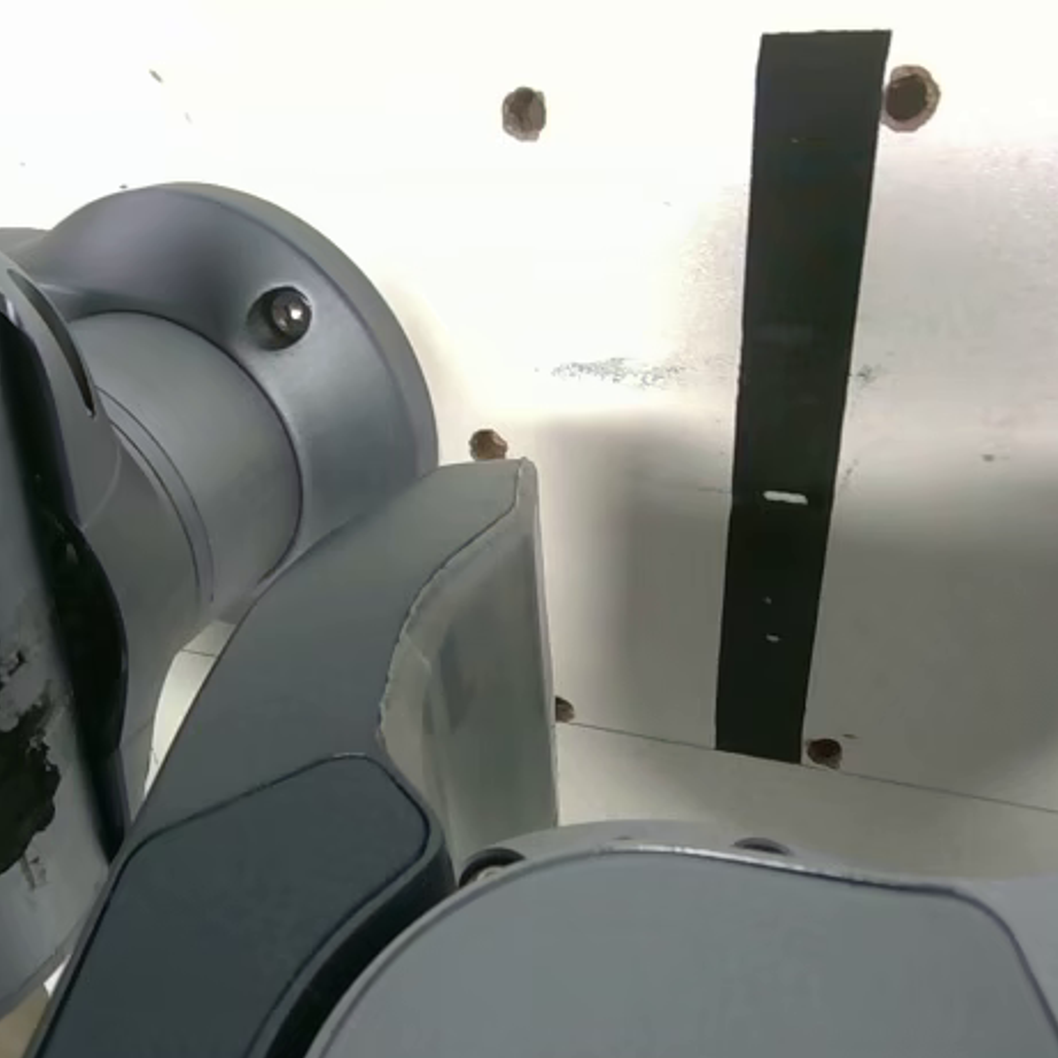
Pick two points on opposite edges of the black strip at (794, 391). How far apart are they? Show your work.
Real span ≈ 2.0 cm
Endpoints: (737, 384), (844, 397)
Span in pixels = √((844 − 737)² + (397 − 384)²) = 108 px
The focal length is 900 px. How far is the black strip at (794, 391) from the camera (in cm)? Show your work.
Depth = focal length × real span ÷ span in pixels = 900 × 2.0 ÷ 108 = 16.7 cm
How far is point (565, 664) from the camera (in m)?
0.22
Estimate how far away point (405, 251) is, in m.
0.18
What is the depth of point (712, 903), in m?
0.06
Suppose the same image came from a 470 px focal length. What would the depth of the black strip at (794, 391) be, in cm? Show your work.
Depth = focal length × real span ÷ span in pixels = 470 × 2.0 ÷ 108 = 8.7 cm
